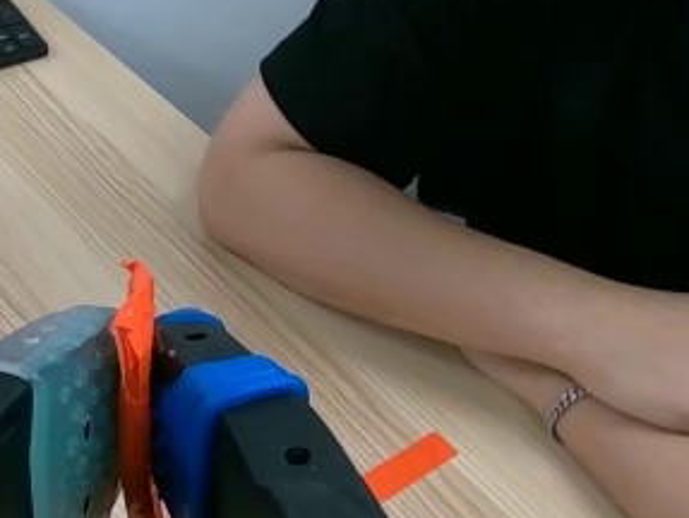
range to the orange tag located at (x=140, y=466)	12.2 cm
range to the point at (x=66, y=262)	62.4 cm
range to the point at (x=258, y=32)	95.1 cm
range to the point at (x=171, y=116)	76.6 cm
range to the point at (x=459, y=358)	61.1 cm
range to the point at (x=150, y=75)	97.9 cm
